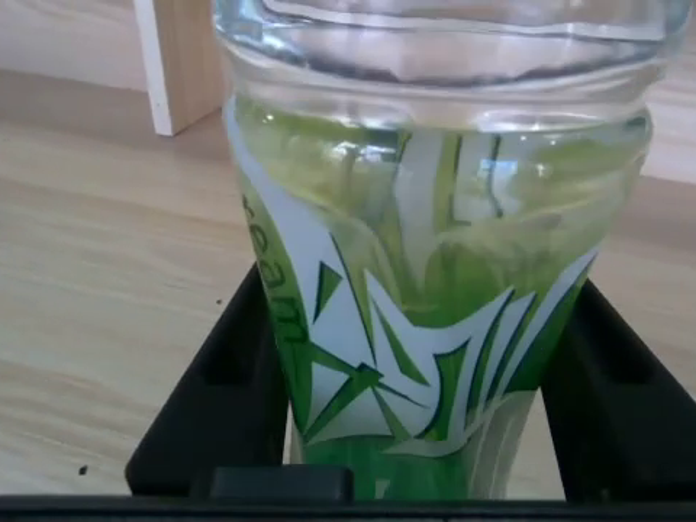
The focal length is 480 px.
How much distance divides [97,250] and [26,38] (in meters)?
0.415

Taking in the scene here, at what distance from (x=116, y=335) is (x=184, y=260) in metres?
0.066

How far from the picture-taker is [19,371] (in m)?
0.219

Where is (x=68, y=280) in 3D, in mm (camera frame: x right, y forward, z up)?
(-155, 273, -11)

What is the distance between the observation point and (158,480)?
6.6 centimetres

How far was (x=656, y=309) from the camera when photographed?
278 mm

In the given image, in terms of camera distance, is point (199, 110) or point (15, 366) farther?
point (199, 110)

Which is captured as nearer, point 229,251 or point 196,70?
point 229,251

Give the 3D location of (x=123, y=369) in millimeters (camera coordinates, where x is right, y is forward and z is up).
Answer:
(-102, 222, -49)

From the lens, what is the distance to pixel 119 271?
0.280 meters

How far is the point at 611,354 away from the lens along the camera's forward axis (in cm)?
8.6

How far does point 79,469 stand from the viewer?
0.598 ft

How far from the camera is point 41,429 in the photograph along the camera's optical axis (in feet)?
0.640

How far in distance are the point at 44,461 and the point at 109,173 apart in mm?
254

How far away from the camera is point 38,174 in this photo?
376 millimetres

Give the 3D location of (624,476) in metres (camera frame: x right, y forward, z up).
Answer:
(0.040, 0.065, -0.031)

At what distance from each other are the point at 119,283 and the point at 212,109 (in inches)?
11.16

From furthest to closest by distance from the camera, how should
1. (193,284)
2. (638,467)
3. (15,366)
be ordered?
(193,284)
(15,366)
(638,467)

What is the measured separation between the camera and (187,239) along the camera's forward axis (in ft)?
1.016

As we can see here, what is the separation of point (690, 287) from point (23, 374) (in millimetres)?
379

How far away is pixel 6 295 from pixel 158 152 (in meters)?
0.190

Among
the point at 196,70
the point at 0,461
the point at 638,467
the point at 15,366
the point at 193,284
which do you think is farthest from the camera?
the point at 196,70

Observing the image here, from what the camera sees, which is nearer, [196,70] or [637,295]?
[637,295]
